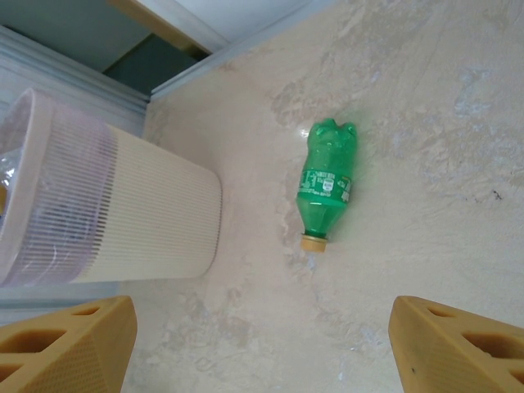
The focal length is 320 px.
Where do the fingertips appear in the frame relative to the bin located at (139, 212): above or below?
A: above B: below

B: below

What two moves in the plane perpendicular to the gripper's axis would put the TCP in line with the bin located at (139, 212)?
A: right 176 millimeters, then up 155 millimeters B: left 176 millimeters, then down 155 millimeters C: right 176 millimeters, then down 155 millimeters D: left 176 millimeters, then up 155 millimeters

B: left 176 millimeters, then down 155 millimeters

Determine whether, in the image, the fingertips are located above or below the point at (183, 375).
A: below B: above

B: above

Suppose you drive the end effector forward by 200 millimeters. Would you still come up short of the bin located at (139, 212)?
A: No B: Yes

B: Yes

